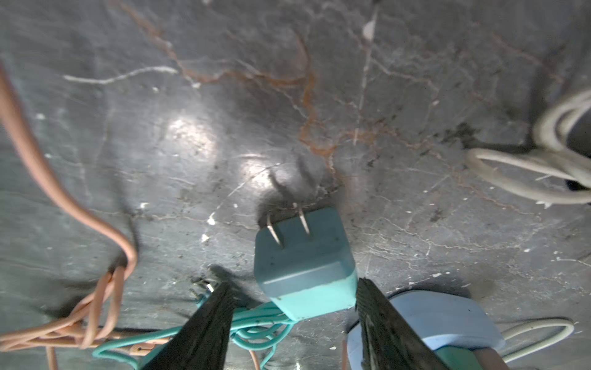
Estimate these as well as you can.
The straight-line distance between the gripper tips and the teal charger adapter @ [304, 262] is 2cm.
